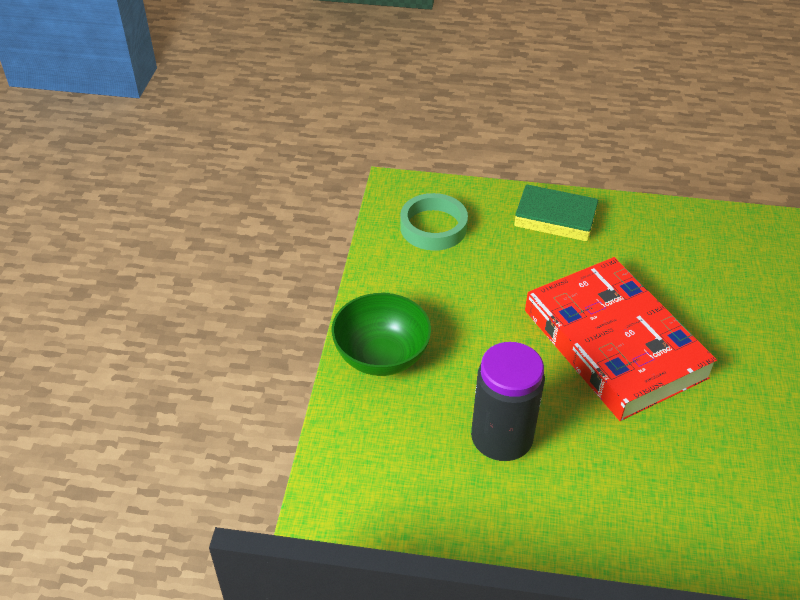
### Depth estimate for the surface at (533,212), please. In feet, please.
4.4 ft

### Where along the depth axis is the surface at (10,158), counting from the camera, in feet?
9.0 ft

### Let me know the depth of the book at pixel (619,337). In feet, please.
3.8 ft

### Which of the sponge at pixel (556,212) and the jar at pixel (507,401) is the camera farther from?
the sponge

